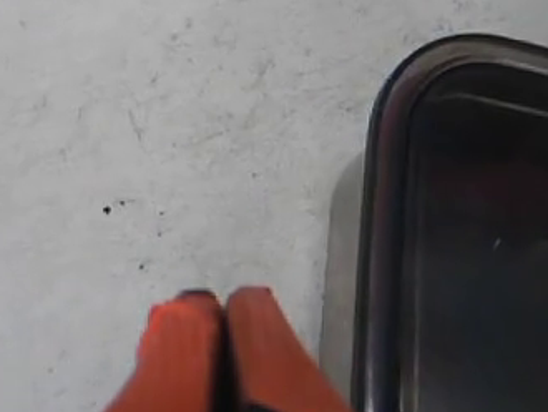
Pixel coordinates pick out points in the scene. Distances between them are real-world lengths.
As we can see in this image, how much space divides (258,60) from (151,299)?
0.321 ft

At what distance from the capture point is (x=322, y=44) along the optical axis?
31.4cm

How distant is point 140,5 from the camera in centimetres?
29.3

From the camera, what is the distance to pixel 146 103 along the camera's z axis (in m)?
0.28

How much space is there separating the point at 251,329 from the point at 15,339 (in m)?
0.17

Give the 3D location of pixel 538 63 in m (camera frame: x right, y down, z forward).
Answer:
(0.081, -0.044, 0.257)

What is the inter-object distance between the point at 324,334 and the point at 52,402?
91mm

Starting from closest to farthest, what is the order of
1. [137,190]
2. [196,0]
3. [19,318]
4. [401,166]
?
[401,166], [19,318], [137,190], [196,0]

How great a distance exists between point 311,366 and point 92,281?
0.18m

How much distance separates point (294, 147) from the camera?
29.9cm

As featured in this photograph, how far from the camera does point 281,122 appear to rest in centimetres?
30.0

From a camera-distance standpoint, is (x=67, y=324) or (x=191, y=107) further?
(x=191, y=107)

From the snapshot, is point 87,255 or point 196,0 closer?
point 87,255

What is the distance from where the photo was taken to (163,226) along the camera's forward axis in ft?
0.90

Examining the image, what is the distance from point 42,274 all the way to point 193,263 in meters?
0.05

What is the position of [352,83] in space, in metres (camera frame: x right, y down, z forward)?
(0.030, -0.047, 0.314)

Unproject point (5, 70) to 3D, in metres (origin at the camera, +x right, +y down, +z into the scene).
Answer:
(-0.091, -0.046, 0.271)

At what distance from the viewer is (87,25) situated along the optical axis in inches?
11.20

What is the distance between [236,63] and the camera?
300mm

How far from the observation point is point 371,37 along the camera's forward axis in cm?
32.2

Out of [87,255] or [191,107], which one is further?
[191,107]

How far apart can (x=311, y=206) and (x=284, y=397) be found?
20.9cm

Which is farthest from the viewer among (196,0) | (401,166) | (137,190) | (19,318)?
(196,0)
